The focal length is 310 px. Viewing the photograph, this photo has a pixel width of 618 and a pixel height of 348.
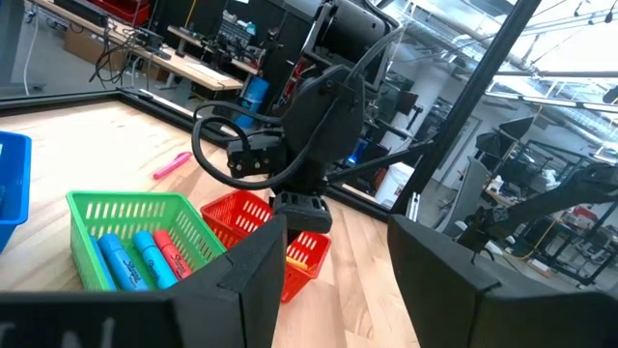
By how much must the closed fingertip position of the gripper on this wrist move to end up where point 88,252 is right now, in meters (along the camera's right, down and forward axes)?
(-0.177, 0.038, 0.122)

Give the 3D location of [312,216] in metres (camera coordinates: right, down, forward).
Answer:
(0.001, 0.036, 0.284)

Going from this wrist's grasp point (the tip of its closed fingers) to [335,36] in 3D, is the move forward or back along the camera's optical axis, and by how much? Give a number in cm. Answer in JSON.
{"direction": "forward", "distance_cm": 18.2}

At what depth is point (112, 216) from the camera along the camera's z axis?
1.017 ft

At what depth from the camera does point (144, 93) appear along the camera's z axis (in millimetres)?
768

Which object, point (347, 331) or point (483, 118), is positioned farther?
point (483, 118)

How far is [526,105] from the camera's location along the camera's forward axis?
4460 mm

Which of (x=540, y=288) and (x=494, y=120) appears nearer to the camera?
(x=540, y=288)

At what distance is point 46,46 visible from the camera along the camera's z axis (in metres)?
3.454

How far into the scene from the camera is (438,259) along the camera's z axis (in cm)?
7.3

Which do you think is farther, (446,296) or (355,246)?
(355,246)

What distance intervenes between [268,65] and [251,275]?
4.708 metres

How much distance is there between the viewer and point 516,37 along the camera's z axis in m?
0.679

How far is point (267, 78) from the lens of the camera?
14.716ft

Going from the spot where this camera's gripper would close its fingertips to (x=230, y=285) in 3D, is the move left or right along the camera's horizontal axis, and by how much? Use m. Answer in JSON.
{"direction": "left", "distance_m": 0.026}

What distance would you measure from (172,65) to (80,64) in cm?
260.4

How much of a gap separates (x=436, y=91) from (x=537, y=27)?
53.42 inches

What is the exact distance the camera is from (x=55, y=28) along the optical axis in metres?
3.640

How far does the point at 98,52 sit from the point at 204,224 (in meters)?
4.210

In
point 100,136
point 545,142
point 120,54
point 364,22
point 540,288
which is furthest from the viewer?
point 545,142

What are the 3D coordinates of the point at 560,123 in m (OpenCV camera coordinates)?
(3.463, -0.742, 4.300)

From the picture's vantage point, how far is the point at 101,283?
0.215 m

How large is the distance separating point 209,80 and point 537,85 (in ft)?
14.827

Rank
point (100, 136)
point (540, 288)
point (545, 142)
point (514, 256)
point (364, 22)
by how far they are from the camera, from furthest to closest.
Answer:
point (514, 256) → point (545, 142) → point (100, 136) → point (364, 22) → point (540, 288)

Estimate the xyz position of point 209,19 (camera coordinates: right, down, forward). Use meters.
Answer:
(-1.338, -2.049, 4.060)

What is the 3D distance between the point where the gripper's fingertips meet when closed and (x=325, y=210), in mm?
191

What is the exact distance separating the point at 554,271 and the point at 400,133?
121.11 inches
